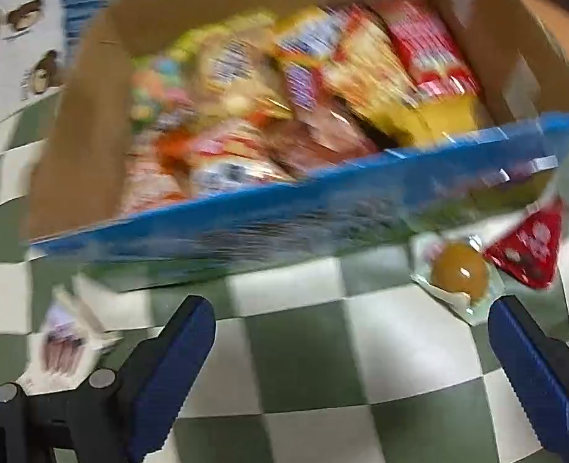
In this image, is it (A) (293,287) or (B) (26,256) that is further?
(B) (26,256)

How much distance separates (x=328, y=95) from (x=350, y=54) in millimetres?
45

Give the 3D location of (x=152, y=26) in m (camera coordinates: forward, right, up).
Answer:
(0.323, -0.139, 0.194)

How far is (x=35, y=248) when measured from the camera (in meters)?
0.20

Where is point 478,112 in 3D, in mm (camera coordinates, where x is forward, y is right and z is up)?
(262, 151, 92)

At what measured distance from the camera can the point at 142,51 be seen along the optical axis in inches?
13.72

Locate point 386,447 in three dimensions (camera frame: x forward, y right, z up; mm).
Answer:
(222, 61, -148)

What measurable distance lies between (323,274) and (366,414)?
0.10 m

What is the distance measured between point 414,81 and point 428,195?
0.454 ft

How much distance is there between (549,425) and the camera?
0.07 meters

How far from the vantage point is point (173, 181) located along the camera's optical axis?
26.3 cm

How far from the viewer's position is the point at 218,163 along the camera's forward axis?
249mm

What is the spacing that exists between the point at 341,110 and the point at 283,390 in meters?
0.20

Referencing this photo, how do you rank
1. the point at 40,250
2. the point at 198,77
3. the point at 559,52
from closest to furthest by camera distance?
1. the point at 559,52
2. the point at 40,250
3. the point at 198,77

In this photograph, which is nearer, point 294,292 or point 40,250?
point 40,250

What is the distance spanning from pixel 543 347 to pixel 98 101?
1.142ft

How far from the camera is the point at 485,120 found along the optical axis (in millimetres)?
259

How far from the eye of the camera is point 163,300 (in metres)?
0.28

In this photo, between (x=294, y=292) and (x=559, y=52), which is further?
(x=294, y=292)

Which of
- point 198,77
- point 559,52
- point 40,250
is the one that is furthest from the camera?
point 198,77

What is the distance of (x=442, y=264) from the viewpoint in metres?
0.23

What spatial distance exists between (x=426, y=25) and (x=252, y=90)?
173mm

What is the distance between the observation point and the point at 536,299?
0.22 metres
